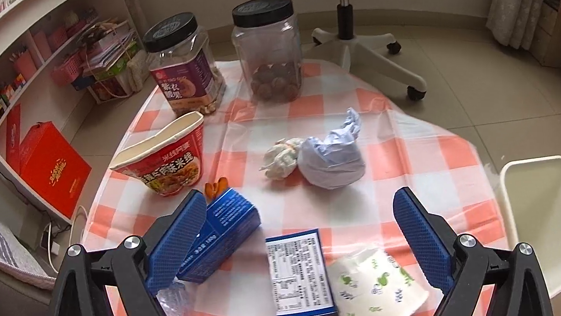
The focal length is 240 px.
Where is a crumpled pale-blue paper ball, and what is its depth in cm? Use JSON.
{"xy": [331, 159], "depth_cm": 24.2}
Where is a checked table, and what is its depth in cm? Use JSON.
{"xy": [421, 149], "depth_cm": 29.7}
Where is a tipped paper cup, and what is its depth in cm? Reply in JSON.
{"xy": [376, 292], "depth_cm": 15.2}
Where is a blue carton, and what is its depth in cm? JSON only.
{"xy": [227, 234], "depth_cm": 20.1}
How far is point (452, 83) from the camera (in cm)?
78.2
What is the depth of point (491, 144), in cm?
57.5
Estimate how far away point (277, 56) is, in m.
0.34
